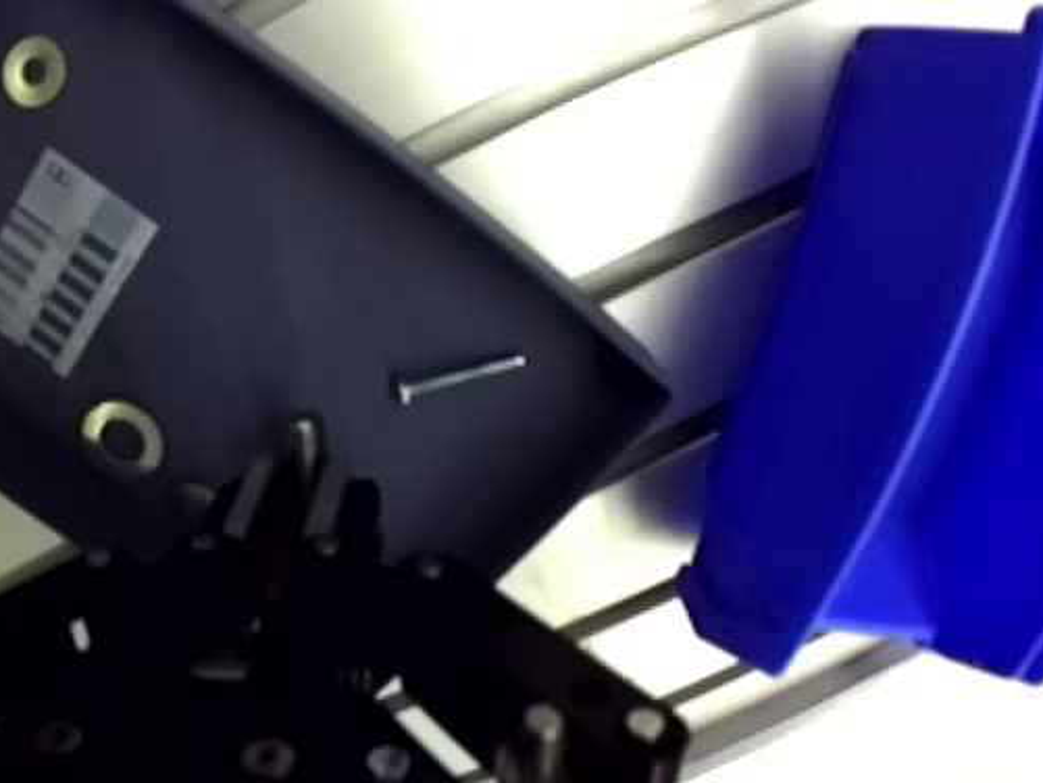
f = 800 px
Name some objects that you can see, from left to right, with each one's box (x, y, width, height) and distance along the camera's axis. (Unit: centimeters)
silver metal bolt: [291, 419, 32, 72], 17.9 cm
silver metal bolt: [396, 354, 133, 52], 19.4 cm
silver metal bolt: [627, 706, 39, 37], 9.3 cm

